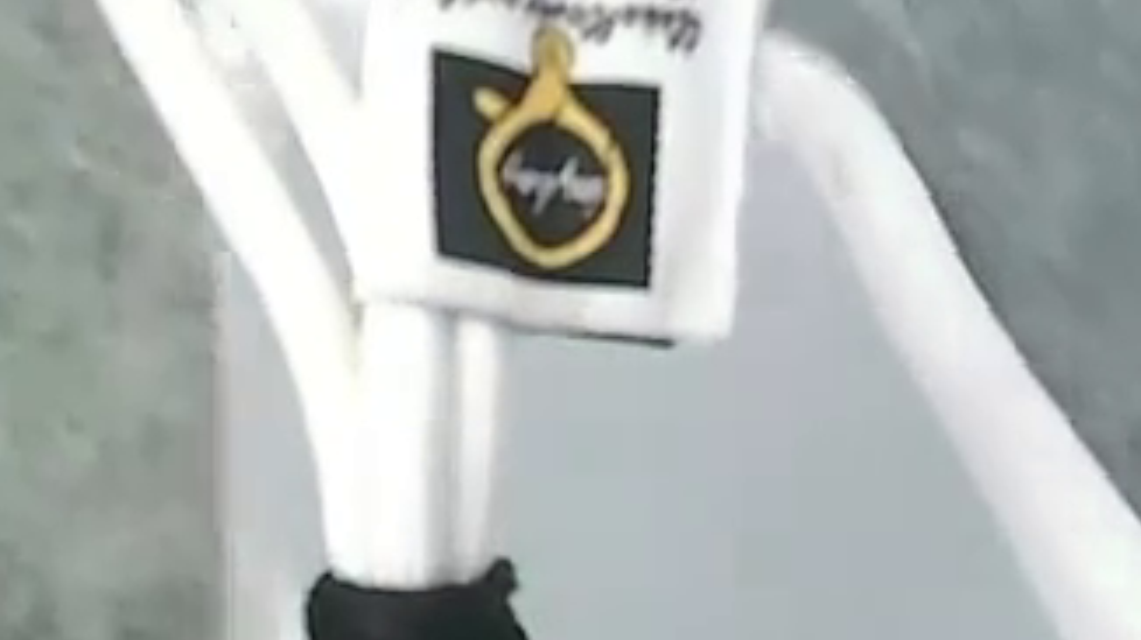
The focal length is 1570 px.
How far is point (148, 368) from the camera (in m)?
0.307
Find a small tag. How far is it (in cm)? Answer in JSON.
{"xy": [561, 57], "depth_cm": 11.3}
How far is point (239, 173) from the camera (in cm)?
12.6
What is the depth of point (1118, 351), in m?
0.379
